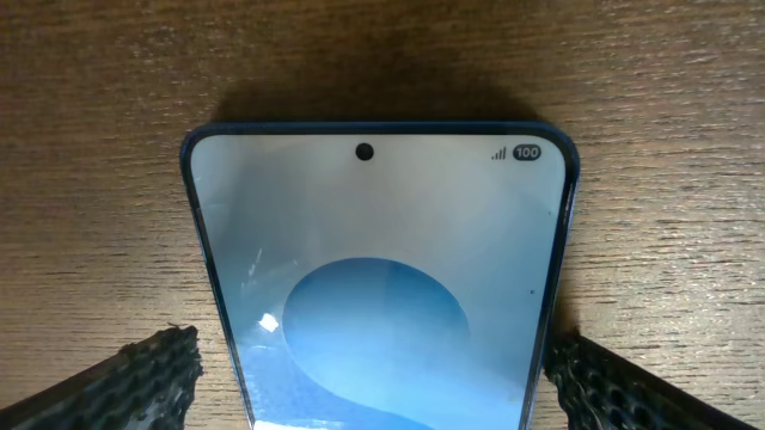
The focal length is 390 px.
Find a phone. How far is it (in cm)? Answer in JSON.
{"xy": [384, 226], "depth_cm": 7.9}
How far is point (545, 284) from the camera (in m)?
0.08
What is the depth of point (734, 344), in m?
0.09
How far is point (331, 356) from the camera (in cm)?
9.5
